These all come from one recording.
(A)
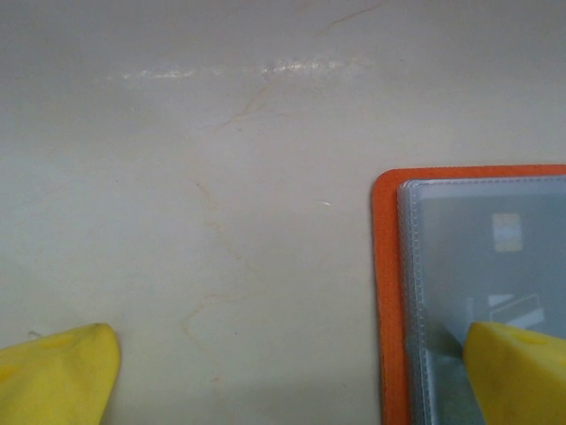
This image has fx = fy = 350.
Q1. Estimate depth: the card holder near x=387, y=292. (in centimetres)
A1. About 10.2 centimetres.

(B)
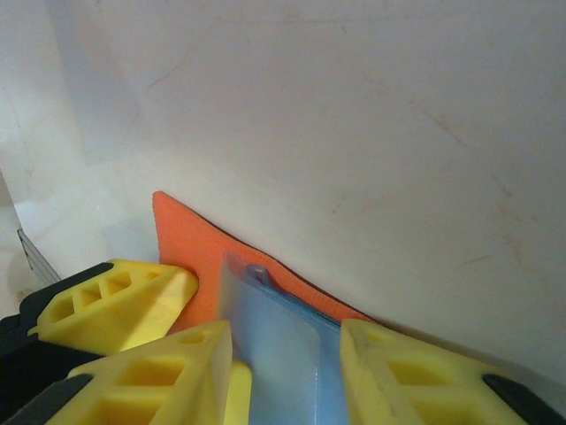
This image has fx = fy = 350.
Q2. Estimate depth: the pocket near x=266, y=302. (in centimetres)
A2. About 11.8 centimetres.

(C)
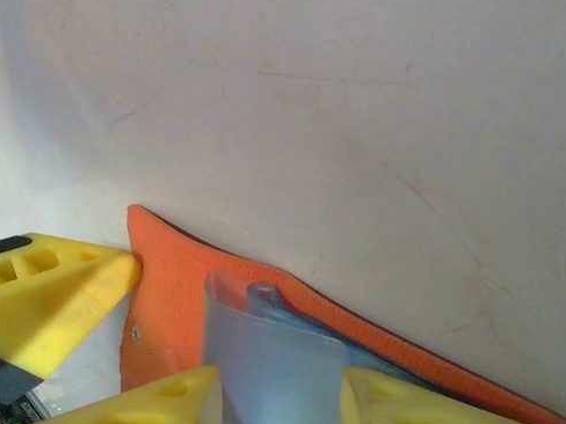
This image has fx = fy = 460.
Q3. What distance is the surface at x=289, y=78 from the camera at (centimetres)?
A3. About 10.1 centimetres.

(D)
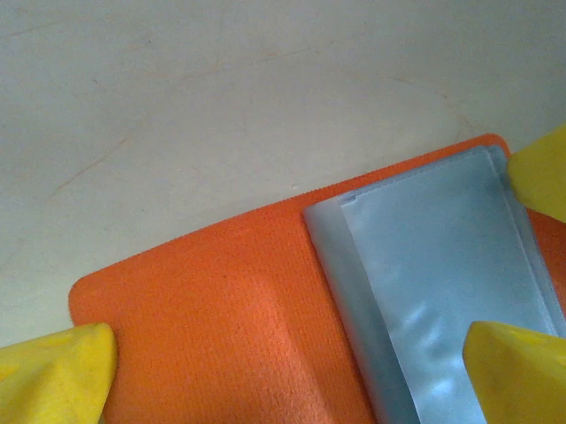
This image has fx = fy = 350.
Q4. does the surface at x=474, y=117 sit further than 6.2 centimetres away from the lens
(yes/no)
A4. Yes.

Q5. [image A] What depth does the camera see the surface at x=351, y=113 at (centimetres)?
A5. About 10.8 centimetres.

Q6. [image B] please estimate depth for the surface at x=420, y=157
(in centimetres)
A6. About 7.2 centimetres.

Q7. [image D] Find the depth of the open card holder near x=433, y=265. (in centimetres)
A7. About 10.6 centimetres.

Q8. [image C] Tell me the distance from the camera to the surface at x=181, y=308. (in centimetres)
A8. About 15.1 centimetres.

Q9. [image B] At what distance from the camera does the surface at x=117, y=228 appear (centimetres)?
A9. About 21.8 centimetres.

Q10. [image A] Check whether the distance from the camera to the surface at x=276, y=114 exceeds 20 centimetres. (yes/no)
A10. No.

